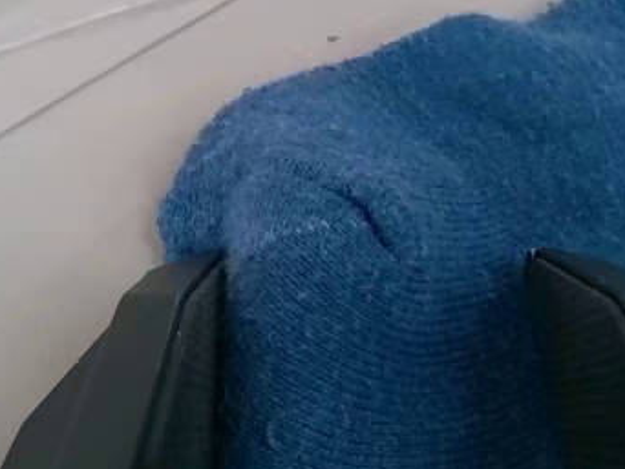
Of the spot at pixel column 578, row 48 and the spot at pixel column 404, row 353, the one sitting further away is the spot at pixel column 578, row 48.
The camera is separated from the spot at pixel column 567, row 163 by 113 mm.
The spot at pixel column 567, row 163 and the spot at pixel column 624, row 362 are 48 mm apart.
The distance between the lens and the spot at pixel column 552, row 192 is 112 mm.
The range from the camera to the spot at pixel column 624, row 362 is 72 mm.
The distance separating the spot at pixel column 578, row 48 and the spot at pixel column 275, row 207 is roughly 67 mm.
